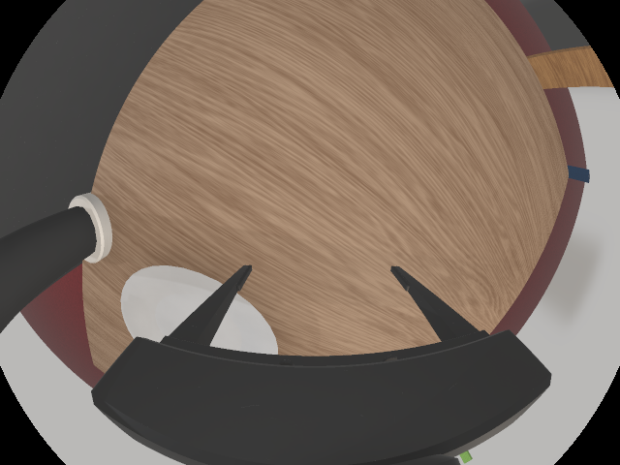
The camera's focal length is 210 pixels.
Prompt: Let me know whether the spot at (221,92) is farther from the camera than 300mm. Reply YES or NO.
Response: NO

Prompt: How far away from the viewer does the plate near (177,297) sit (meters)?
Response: Estimated at 0.209m.

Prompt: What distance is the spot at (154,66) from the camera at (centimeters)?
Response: Depth: 12.9cm.

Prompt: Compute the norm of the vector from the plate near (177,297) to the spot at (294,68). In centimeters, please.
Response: About 28.0cm.

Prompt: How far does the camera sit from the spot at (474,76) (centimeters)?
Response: That's 16.7cm.

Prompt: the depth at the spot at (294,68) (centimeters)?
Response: Depth: 15.6cm.

